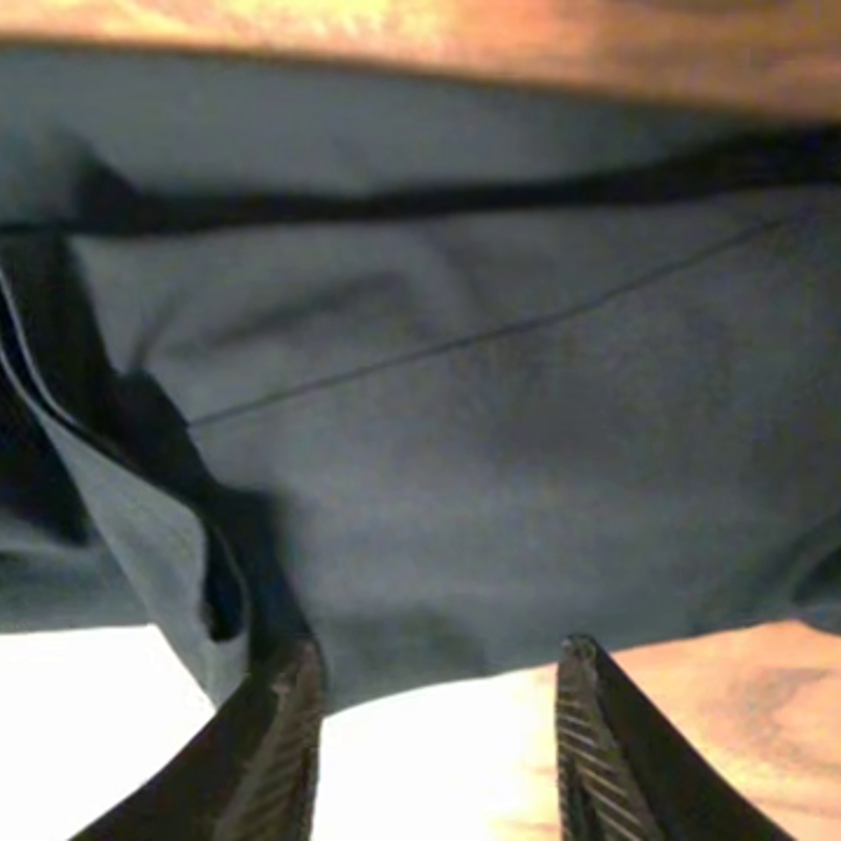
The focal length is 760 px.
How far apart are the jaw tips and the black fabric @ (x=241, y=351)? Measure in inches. 5 inches.
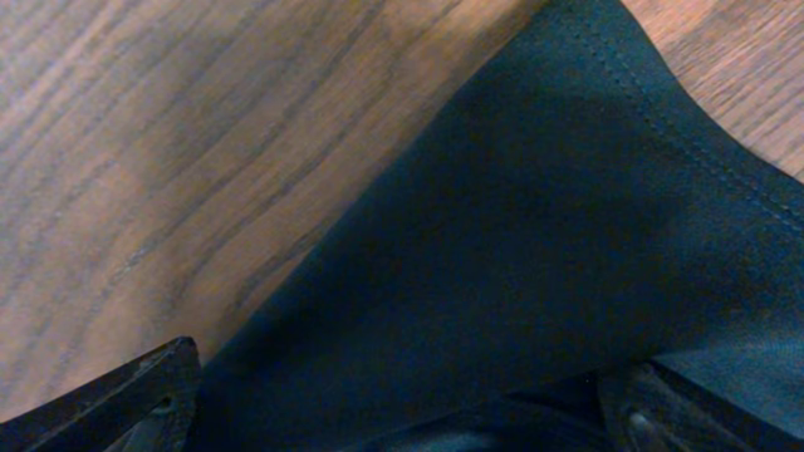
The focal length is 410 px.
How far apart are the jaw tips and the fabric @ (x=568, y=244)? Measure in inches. 2 inches.
